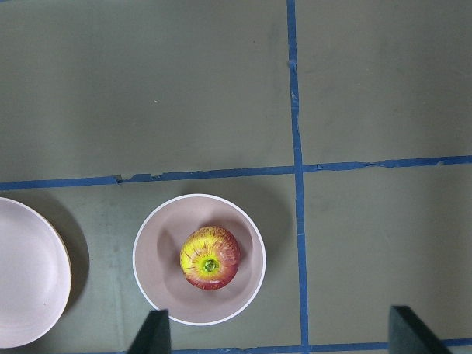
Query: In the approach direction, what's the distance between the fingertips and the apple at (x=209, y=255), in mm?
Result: 243 millimeters.
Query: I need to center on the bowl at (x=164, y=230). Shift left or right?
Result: Left.
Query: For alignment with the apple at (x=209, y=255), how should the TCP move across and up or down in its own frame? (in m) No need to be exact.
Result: Left: 0.06 meters and down: 0.04 meters.
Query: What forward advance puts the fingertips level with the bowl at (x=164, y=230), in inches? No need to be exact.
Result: 11 inches.
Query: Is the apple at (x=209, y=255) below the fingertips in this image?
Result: No.
